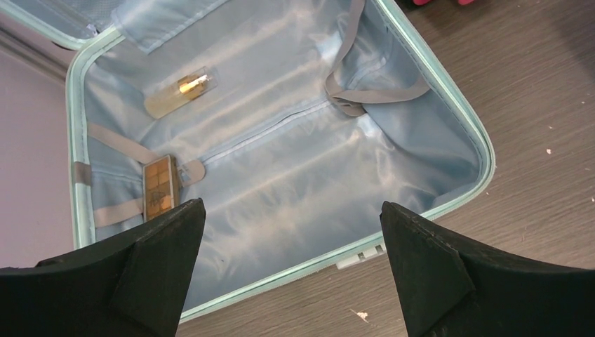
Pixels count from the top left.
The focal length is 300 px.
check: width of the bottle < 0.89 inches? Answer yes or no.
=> No.
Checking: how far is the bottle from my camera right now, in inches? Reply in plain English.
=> Roughly 19.0 inches from the viewpoint.
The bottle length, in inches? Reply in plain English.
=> Looks like 5.0 inches.
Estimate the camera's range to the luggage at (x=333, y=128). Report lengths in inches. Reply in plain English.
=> It's roughly 15.8 inches from the lens.
